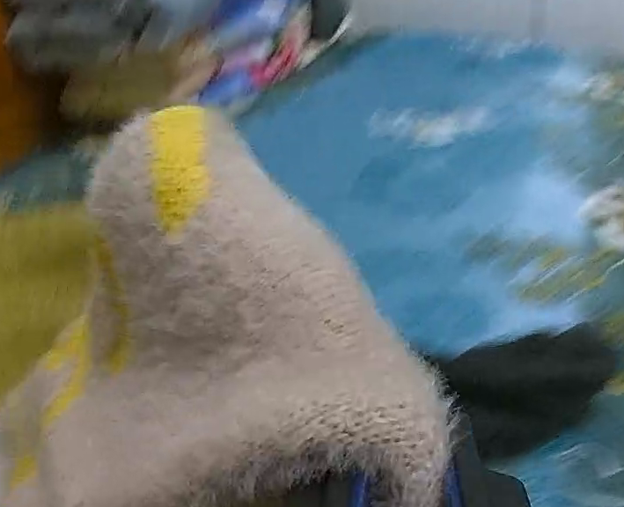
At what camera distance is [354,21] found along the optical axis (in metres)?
1.670

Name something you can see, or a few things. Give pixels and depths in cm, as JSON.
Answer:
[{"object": "black garment", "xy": [529, 378], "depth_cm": 31.0}]

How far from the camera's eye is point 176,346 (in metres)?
0.106

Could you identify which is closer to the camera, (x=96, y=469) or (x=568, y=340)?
(x=96, y=469)

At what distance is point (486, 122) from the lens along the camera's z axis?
81.4 centimetres

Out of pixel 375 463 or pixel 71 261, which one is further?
pixel 71 261

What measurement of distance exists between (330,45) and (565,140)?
0.793 m

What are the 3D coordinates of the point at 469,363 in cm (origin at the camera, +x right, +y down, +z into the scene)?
(9.8, 6.9, 32.5)

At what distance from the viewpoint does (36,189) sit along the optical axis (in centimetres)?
87.0

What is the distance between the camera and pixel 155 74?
95.0 cm

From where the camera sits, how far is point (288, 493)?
8.2cm

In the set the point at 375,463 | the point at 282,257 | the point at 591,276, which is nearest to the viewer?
the point at 375,463

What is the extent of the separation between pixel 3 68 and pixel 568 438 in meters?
1.171

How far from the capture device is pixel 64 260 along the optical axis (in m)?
0.351

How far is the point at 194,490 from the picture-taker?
8.8 cm

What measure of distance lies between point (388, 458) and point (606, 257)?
0.496 m

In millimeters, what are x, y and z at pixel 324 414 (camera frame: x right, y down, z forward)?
(2, 25, 83)

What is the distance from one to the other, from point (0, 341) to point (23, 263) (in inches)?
2.27
